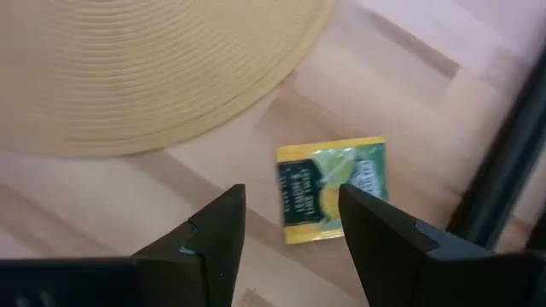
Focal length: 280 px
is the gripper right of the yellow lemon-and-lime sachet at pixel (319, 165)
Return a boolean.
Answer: False
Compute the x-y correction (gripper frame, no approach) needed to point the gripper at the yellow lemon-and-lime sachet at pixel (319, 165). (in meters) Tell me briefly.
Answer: You'd move 0.022m right and 0.020m down.
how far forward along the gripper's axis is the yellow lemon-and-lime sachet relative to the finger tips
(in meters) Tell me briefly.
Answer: It's 0.079m.
